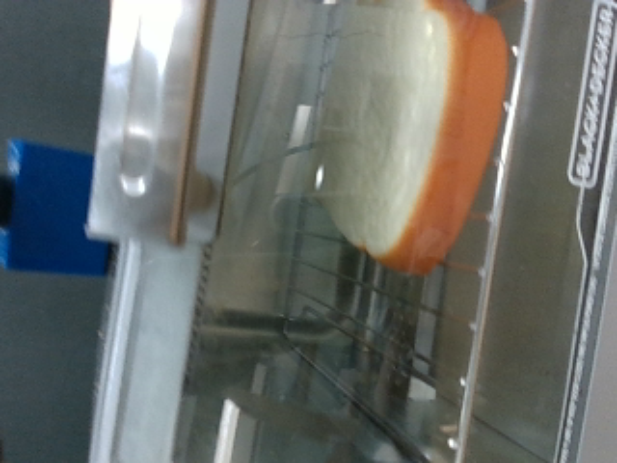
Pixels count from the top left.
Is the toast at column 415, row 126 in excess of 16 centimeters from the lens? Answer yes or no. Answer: yes
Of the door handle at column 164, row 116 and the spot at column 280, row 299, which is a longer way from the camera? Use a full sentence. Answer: Of the door handle at column 164, row 116 and the spot at column 280, row 299, the one sitting further away is the spot at column 280, row 299.
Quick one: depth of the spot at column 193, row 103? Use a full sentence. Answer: From where the picture was taken, the spot at column 193, row 103 is about 13.3 centimeters away.
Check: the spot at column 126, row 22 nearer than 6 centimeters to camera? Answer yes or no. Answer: no
